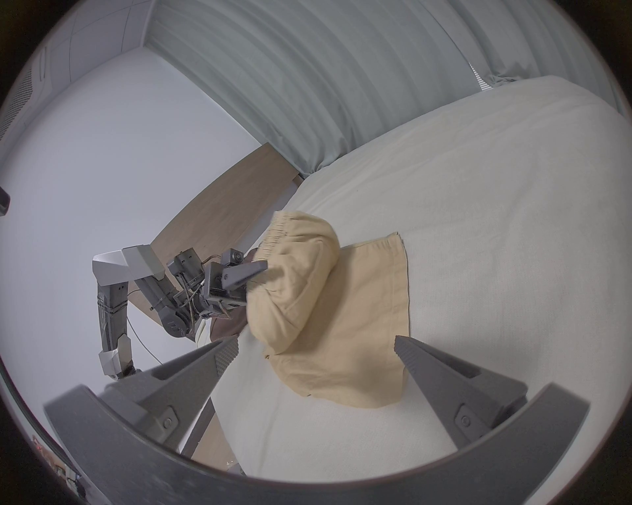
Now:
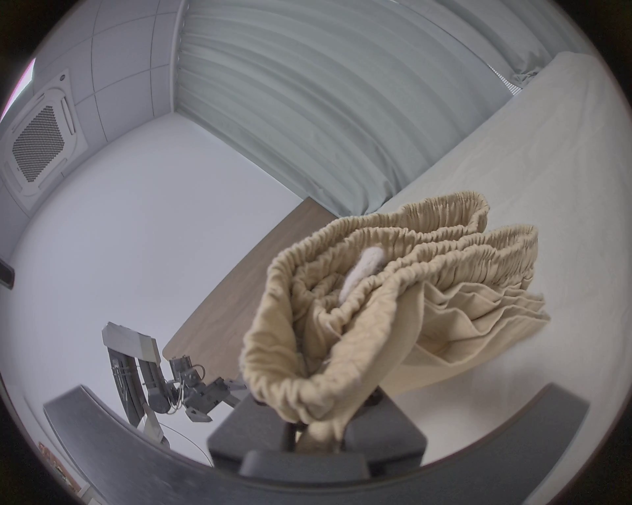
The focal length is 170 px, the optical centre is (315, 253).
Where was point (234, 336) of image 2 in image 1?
hidden
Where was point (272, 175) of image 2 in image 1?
[233, 117]
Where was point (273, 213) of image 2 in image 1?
[230, 155]
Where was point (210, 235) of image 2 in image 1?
[166, 172]
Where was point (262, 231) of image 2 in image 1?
[217, 171]
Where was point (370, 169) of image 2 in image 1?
[329, 124]
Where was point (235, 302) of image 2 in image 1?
[188, 237]
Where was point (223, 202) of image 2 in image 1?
[181, 140]
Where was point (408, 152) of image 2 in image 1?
[367, 116]
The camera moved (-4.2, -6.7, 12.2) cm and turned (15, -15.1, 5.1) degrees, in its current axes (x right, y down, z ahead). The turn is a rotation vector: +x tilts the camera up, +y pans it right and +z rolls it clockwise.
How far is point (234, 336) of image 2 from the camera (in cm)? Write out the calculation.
Same point in image 1: hidden, so can't triangulate
Estimated depth: about 79.9 cm
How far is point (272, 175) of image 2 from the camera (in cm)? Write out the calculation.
Same point in image 1: (233, 117)
Lens distortion: too large to triangulate
Estimated depth: about 140.6 cm
